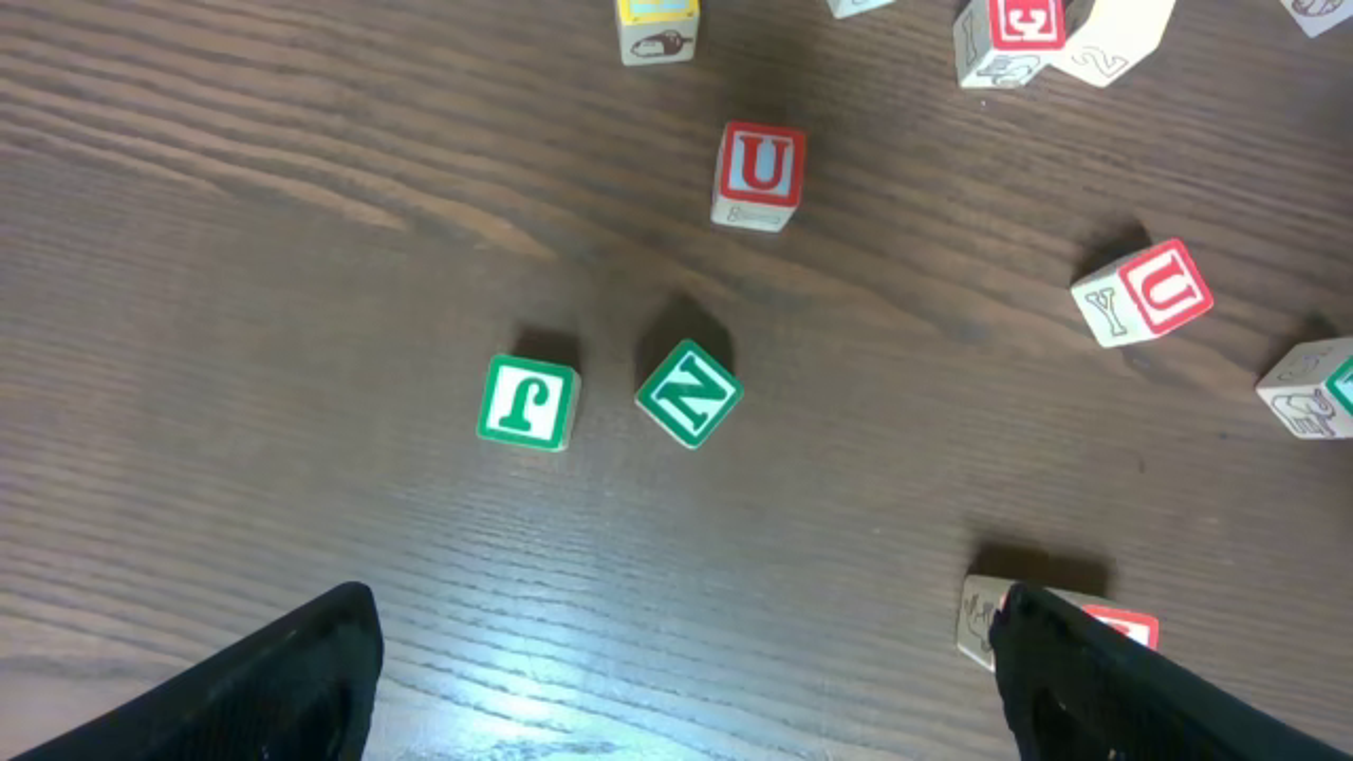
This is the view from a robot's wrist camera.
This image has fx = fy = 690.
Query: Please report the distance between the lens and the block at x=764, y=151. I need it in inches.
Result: around 10.0 in
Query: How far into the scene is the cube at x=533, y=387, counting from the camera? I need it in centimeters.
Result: around 24.3 cm
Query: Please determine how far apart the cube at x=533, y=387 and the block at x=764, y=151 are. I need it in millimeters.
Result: around 121 mm
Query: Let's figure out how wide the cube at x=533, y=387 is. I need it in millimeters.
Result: around 31 mm
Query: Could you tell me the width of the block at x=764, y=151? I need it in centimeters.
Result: around 3.1 cm
